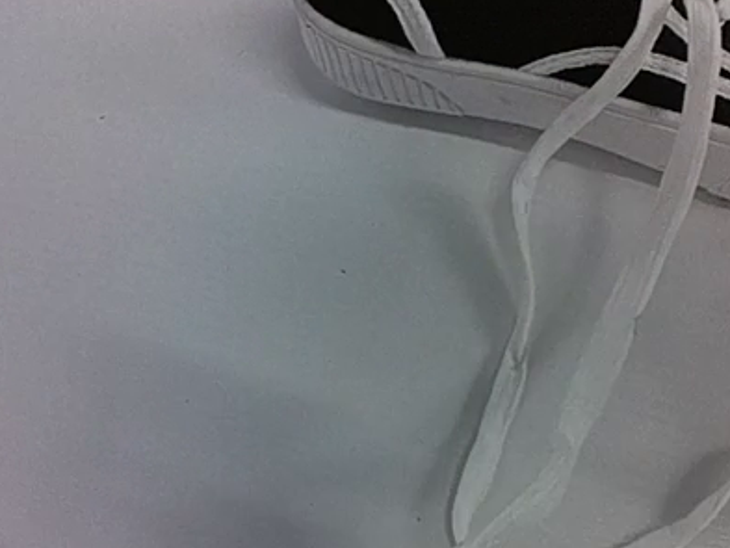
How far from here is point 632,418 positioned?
178mm

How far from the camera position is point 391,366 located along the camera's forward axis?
0.666ft

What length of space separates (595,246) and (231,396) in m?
0.13

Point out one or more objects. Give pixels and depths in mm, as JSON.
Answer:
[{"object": "black sneaker", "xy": [591, 15], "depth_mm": 156}]

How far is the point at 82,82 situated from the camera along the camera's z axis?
27.6 centimetres

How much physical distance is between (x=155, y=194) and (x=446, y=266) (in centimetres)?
12.2

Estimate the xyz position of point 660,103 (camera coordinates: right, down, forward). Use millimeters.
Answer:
(82, -50, 161)

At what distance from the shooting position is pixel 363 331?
208 millimetres

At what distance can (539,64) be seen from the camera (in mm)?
169

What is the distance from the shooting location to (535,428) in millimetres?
186

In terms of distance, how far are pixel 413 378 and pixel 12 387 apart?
0.18 m

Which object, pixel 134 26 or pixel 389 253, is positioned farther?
pixel 134 26

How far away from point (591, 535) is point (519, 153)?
0.13 m

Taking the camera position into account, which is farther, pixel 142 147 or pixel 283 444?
pixel 142 147

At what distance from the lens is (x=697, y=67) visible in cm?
15.0

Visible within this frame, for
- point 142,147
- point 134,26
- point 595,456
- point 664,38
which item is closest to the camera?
point 664,38

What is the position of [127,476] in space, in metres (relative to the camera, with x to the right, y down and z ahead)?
(-0.092, 0.075, 0.221)

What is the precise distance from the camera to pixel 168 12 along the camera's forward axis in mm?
271
